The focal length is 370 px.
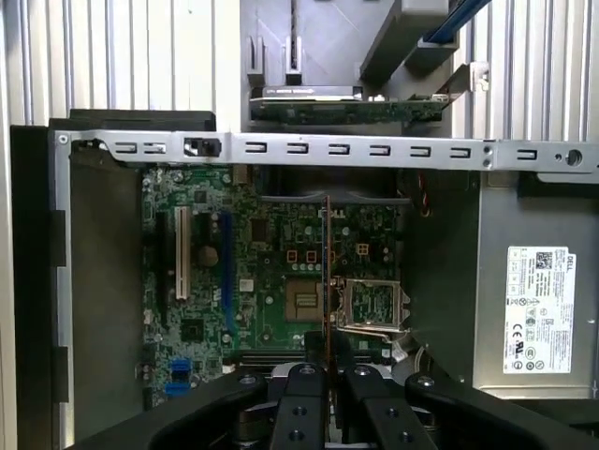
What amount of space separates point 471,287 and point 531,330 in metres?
0.043

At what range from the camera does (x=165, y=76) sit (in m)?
0.359

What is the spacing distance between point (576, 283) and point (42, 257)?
30.8cm

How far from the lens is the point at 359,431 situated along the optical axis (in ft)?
0.316

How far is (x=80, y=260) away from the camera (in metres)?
0.244

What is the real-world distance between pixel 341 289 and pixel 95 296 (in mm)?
208

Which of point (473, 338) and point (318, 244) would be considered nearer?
point (473, 338)

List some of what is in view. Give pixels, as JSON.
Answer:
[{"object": "ram", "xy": [328, 281]}]

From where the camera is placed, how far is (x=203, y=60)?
0.359m

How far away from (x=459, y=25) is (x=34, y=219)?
0.333 metres

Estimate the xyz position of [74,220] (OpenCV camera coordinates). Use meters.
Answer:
(-0.128, -0.005, 0.208)

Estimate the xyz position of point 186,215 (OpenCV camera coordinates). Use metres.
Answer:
(-0.104, -0.013, 0.339)

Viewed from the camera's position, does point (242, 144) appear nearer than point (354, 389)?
No

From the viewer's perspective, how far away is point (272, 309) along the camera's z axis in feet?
1.186

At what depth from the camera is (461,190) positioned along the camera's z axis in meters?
0.238

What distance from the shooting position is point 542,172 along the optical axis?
0.666ft

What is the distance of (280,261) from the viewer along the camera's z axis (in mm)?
359

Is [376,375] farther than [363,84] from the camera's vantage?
No
